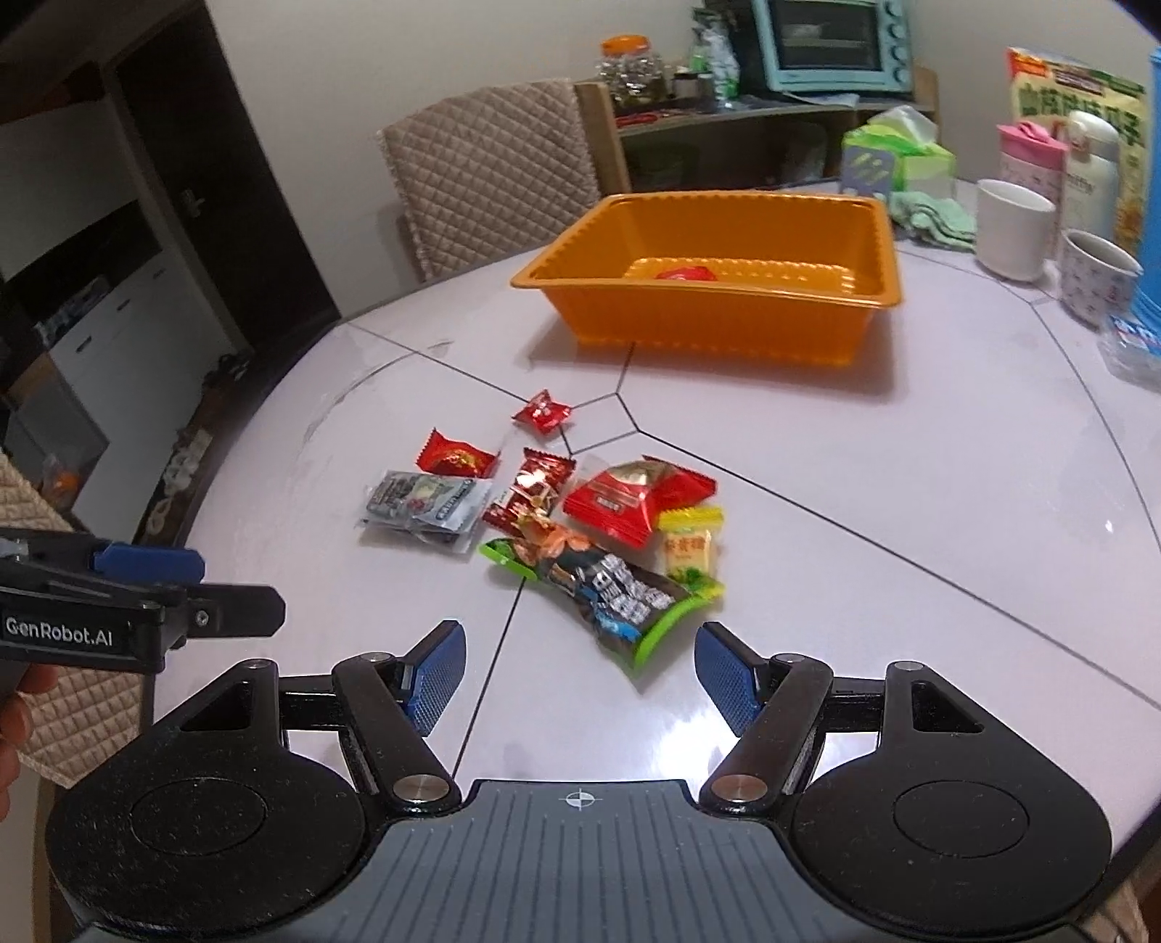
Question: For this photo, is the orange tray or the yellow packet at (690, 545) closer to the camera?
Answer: The yellow packet.

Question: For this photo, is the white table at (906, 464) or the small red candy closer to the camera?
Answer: The white table.

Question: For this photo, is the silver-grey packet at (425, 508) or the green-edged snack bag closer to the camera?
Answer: The green-edged snack bag.

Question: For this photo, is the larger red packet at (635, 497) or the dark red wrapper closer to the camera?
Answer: The larger red packet.

